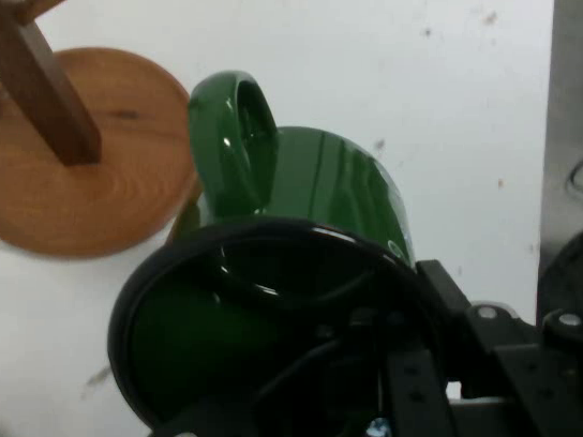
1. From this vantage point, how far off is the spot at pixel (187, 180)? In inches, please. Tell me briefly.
Roughly 15.5 in from the viewpoint.
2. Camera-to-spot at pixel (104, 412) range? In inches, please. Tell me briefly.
13.7 in, roughly.
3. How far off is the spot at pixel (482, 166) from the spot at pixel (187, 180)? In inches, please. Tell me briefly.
roughly 7.3 in
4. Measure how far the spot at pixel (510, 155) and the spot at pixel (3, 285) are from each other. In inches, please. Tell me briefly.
Roughly 12.4 in in a straight line.
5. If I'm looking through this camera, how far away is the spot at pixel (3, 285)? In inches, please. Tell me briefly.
It's 15.0 in away.
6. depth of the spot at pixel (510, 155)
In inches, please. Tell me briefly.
It's roughly 16.2 in from the lens.
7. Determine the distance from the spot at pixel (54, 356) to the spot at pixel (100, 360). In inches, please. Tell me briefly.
Straight line: 1.0 in.
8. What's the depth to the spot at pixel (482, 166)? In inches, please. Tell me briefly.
Depth: 16.1 in.
